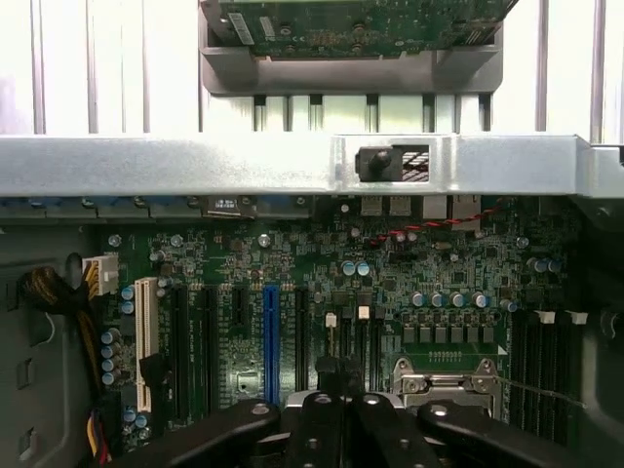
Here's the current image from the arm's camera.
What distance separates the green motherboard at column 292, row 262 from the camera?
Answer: around 25.6 cm
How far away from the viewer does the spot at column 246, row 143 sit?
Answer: around 10.3 cm
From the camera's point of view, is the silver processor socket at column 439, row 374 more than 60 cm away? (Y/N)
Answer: N
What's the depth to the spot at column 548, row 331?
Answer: around 25.1 cm
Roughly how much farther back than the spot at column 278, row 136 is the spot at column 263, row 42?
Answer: around 12.4 cm
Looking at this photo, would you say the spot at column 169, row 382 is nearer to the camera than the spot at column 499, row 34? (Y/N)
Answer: N
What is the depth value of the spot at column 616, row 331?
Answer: around 23.2 cm
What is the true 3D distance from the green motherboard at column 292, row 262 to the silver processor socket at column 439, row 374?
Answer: around 12.2 cm
